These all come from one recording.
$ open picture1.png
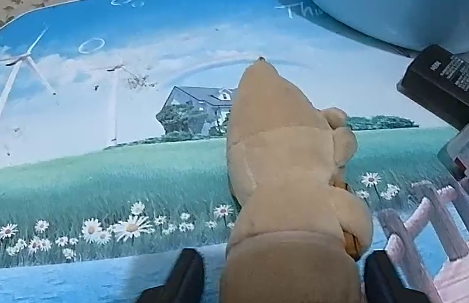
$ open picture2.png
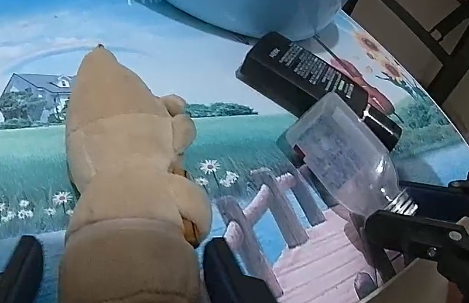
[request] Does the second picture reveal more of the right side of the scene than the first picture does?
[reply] yes
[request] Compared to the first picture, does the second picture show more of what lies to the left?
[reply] no
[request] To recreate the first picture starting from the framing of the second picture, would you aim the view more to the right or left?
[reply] left
